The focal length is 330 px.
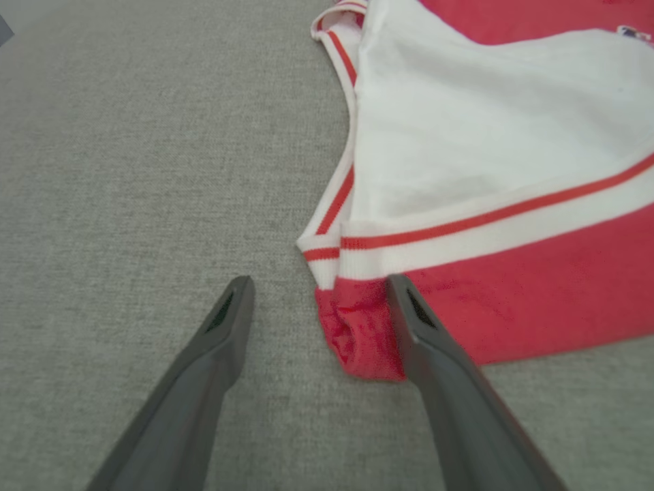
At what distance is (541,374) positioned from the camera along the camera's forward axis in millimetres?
88

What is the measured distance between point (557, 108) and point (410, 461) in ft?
0.431

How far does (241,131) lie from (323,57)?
0.063 meters

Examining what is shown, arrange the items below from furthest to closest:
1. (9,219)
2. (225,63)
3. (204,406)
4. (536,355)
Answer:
(225,63)
(9,219)
(536,355)
(204,406)

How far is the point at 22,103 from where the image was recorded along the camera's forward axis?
17.4cm

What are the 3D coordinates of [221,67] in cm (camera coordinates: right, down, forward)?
(-5.3, -8.9, 17.0)

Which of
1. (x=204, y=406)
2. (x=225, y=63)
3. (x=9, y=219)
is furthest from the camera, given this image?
(x=225, y=63)

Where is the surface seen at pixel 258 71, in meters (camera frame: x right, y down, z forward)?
(-0.034, -0.085, 0.165)

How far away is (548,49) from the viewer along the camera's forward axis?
5.58 inches

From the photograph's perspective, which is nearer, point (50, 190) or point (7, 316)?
point (7, 316)

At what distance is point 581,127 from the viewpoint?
0.119m

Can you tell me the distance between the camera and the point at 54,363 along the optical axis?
3.81 inches

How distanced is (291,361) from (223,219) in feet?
0.182

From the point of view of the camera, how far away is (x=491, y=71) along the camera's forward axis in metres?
0.132

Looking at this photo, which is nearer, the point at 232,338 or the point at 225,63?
the point at 232,338

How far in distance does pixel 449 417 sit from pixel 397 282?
0.038 meters

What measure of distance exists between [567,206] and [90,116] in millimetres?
201

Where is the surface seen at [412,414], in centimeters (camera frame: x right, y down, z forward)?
(2.2, 4.5, 8.5)

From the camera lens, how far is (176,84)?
16.5 centimetres

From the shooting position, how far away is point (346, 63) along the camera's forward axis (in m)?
0.156

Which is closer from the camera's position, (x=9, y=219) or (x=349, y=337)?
(x=349, y=337)

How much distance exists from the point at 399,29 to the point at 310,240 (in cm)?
10.2

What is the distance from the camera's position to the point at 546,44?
0.473ft
